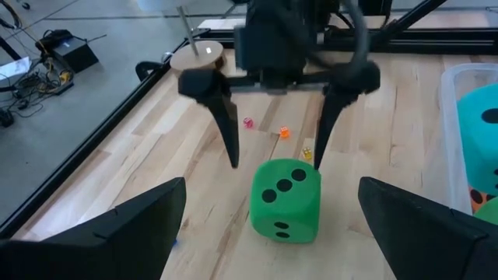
Operator: To point the jaws dead-on at the teal die at (478, 104), how much should they move horizontally and vertically in the gripper frame?
Robot: 19.2 cm to the right and 1.1 cm up in the gripper's own frame.
Operator: How far forward is the green die at (288, 179), measured from the fingertips along where the gripper points?
Robot: About 16.3 cm.
Operator: Is the green die at (288, 179) sitting left or right of the fingertips?
Robot: My answer: right.
